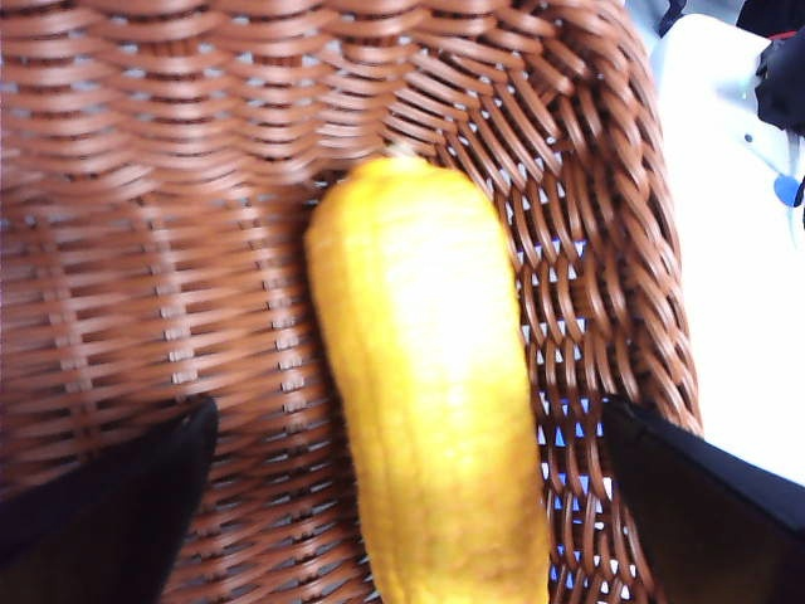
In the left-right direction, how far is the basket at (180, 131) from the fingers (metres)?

0.049 metres left

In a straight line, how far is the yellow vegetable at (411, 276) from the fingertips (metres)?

about 0.034 metres

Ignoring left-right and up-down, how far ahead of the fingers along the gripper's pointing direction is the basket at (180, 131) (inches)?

about 0.5 inches

